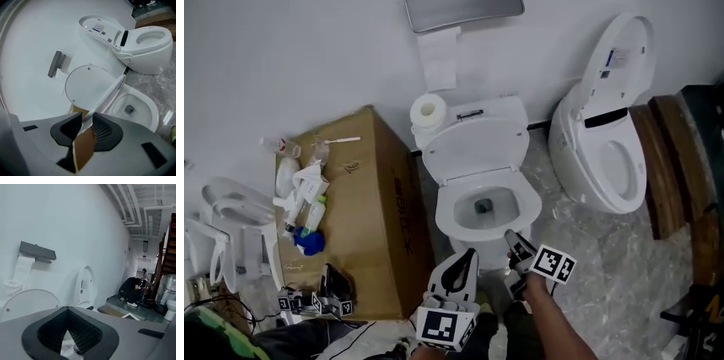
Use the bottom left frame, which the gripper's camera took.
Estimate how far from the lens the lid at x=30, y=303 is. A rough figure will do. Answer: 31 centimetres.
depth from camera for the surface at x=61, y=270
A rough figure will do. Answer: 76 centimetres.
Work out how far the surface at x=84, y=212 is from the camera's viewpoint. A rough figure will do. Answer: 86 centimetres.
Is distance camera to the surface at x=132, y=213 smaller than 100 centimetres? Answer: No.
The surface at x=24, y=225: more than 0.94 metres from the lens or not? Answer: No.
